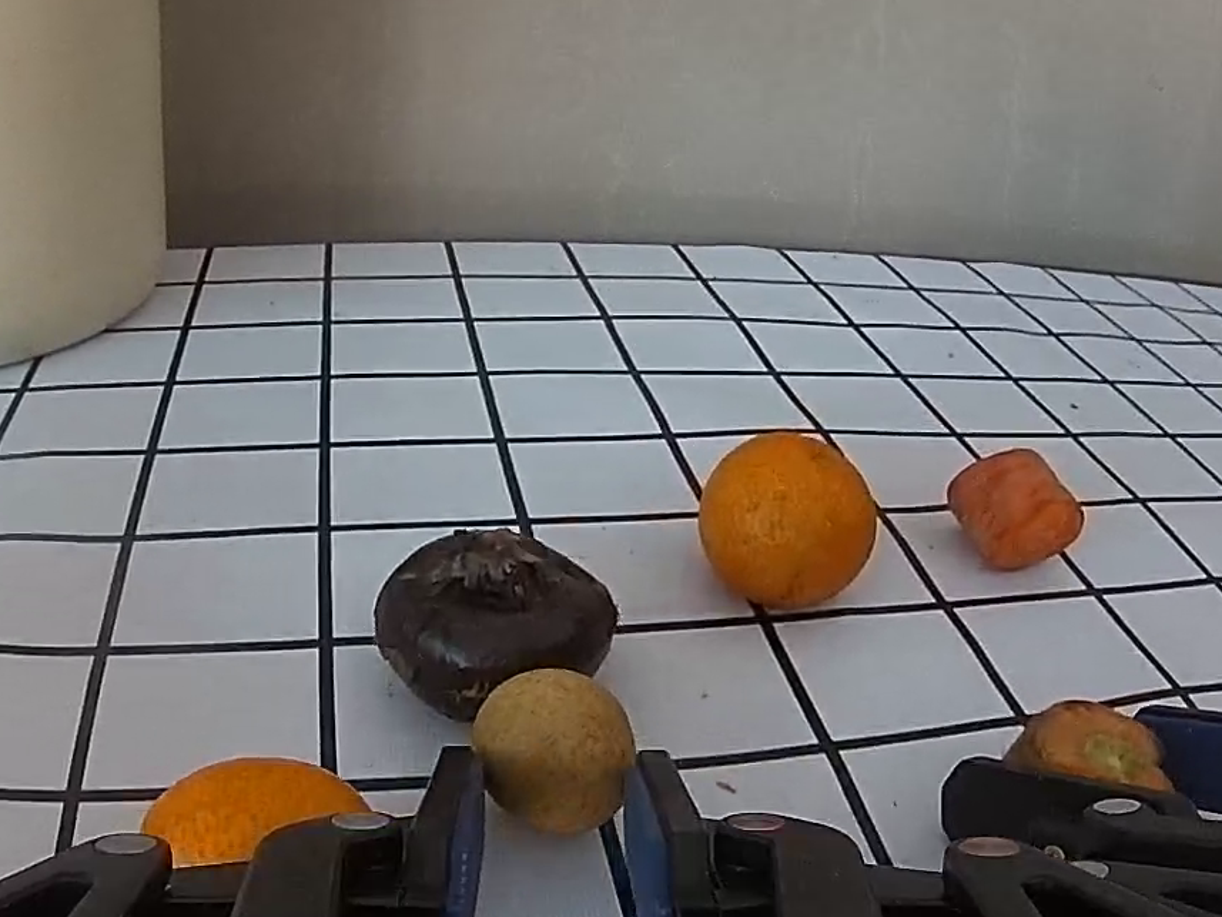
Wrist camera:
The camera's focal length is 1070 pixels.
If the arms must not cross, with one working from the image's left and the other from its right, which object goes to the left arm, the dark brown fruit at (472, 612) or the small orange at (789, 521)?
The dark brown fruit
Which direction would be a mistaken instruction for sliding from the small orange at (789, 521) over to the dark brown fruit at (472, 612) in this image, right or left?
Right
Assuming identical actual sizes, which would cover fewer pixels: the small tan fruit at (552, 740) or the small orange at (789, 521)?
The small orange
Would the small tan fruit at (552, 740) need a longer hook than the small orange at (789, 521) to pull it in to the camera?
No
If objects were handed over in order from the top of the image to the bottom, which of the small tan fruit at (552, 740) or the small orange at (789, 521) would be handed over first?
The small orange
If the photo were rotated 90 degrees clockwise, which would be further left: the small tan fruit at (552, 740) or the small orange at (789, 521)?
The small tan fruit
